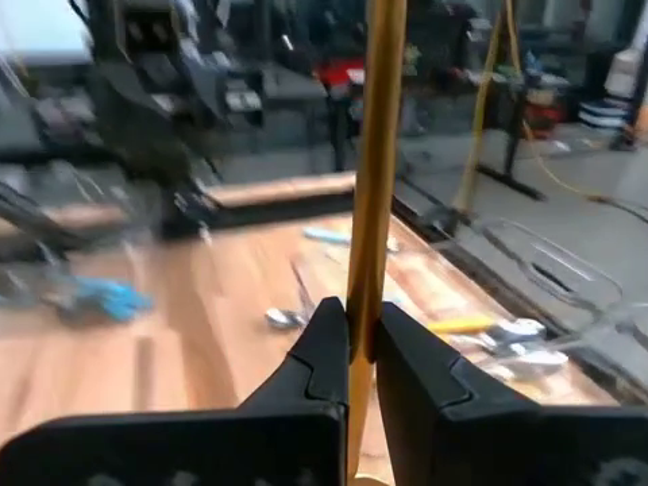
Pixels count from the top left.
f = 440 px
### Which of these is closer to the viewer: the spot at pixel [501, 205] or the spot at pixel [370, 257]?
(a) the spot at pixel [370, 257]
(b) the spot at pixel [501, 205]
(a)

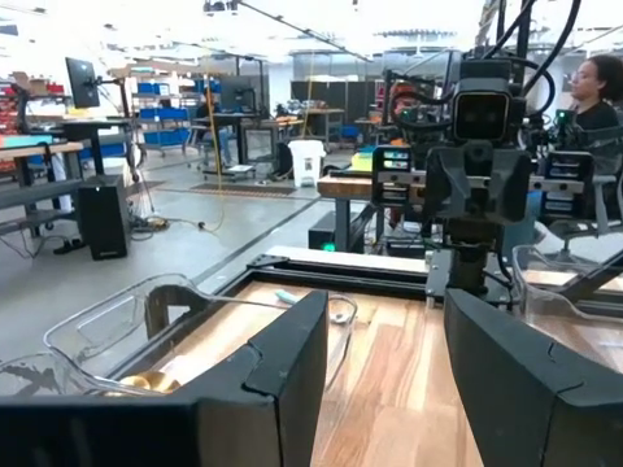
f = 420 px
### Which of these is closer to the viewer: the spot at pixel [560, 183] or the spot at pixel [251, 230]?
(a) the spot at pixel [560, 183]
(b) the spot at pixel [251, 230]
(a)

